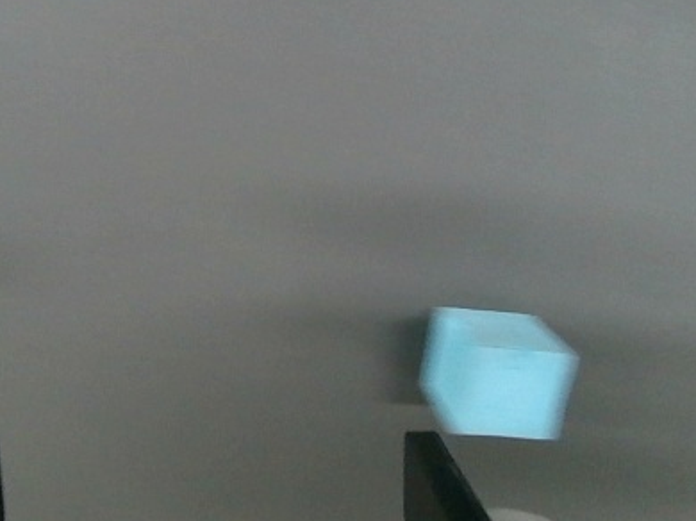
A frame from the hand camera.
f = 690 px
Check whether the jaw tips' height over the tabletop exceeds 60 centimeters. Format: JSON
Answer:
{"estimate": false}
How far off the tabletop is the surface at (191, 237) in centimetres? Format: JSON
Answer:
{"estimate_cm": 0.0}
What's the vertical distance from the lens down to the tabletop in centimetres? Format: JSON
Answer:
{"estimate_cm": 41.5}
